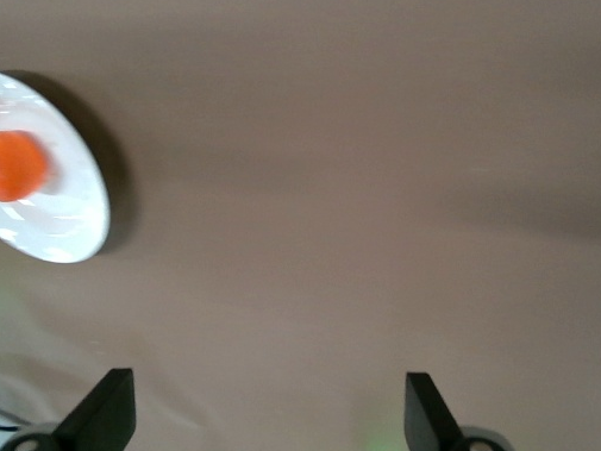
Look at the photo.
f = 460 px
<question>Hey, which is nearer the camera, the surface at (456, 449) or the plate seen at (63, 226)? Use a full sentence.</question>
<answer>Comparing the surface at (456, 449) with the plate seen at (63, 226), the nearer to the camera is the surface at (456, 449).</answer>
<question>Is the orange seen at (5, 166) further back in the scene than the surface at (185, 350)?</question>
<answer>No.</answer>
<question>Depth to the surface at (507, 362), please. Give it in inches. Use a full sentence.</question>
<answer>In this image, the depth of the surface at (507, 362) is roughly 17.3 inches.</answer>
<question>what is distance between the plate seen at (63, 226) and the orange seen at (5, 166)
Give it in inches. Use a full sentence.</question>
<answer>The direct distance between the plate seen at (63, 226) and the orange seen at (5, 166) works out to 3.9 inches.</answer>
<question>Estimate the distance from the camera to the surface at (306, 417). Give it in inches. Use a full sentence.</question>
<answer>In this image, the depth of the surface at (306, 417) is roughly 23.1 inches.</answer>
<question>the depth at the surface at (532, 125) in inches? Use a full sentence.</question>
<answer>The surface at (532, 125) sits 12.8 inches from the camera.</answer>
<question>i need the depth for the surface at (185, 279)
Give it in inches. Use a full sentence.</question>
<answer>The surface at (185, 279) sits 21.0 inches from the camera.</answer>
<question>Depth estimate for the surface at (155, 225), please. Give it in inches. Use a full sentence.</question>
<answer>Along the camera's viewing axis, the surface at (155, 225) is 19.8 inches out.</answer>
